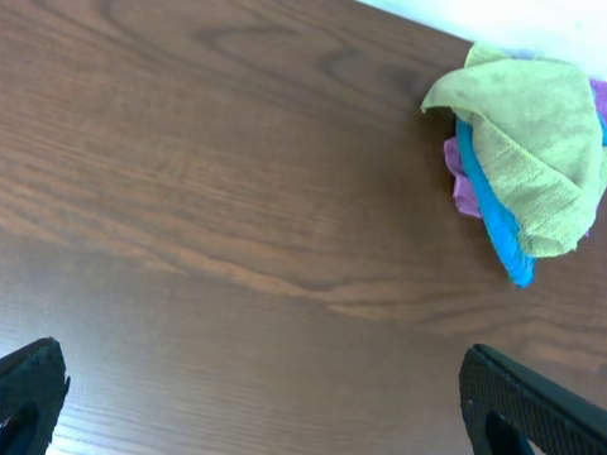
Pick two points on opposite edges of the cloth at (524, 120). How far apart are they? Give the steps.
True size ~ 23.3 cm
Opposite edges: (473, 48), (594, 218)
Size in the image = sqrt((594 - 473)**2 + (218 - 48)**2) = 209 px
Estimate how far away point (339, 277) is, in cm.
41.4
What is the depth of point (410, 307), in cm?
42.3
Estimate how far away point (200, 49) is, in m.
0.43
